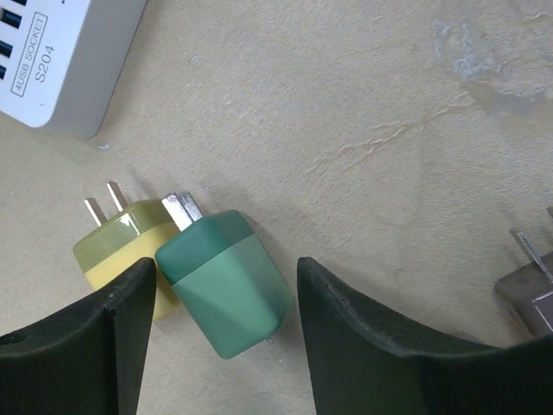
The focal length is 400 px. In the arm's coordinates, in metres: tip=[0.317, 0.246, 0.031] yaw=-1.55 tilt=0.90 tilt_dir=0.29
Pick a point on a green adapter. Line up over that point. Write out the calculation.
Green adapter: pixel (213, 261)
Going straight down, the gripper lands at: (226, 264)
Gap right in the image ≈ 0.001 m
Gap up in the image ≈ 0.003 m
Image right, in the arm's axes = (cos(yaw), sin(yaw)) = (cos(-1.55), sin(-1.55)) = (0.021, -1.000)
Image up, in the arm's axes = (-sin(yaw), cos(yaw)) = (1.000, 0.021)
Move = gap right × image right + gap up × image up = 0.001 × (0.021, -1.000) + 0.003 × (1.000, 0.021) = (0.003, -0.001) m
Target = tip + move = (0.317, 0.246) + (0.003, -0.001) = (0.320, 0.245) m
Length of the move = √(0.003² + (-0.001)²) = 0.003 m
Lined up before moving (within 0.02 m)? 0.003 < 0.02, so yes
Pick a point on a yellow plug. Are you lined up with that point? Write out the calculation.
Yellow plug: pixel (128, 236)
Going straight down, the gripper lands at: (226, 264)
Gap right in the image ≈ -0.039 m
Gap up in the image ≈ 0.010 m
Image right, in the arm's axes = (cos(yaw), sin(yaw)) = (cos(-1.55), sin(-1.55)) = (0.021, -1.000)
Image up, in the arm's axes = (-sin(yaw), cos(yaw)) = (1.000, 0.021)
Move = gap right × image right + gap up × image up = -0.039 × (0.021, -1.000) + 0.010 × (1.000, 0.021) = (0.009, 0.039) m
Target = tip + move = (0.317, 0.246) + (0.009, 0.039) = (0.326, 0.285) m
Length of the move = √(0.009² + 0.039²) = 0.040 m
Lined up (within 0.02 m)? 0.040 ≥ 0.02, so no
